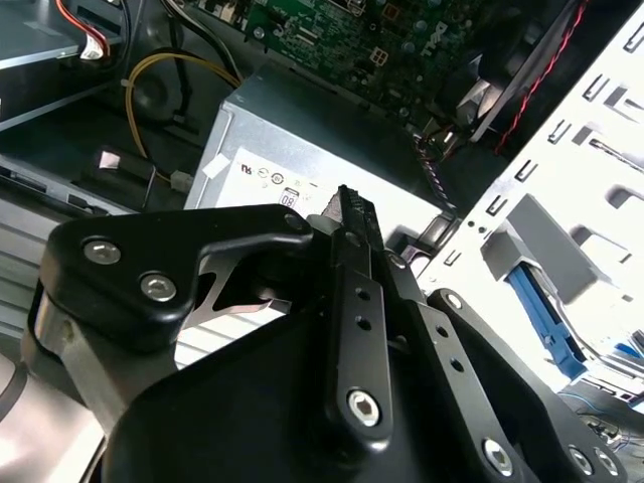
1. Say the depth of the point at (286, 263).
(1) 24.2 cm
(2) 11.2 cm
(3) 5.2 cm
2
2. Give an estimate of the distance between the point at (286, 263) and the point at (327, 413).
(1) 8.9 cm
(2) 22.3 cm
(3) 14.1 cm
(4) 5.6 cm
4
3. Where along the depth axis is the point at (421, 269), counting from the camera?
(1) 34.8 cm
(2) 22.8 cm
2
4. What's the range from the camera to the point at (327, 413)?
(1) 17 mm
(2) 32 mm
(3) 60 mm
3
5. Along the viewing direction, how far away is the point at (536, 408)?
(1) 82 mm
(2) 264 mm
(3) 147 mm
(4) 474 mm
1
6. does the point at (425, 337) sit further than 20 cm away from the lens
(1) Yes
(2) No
2
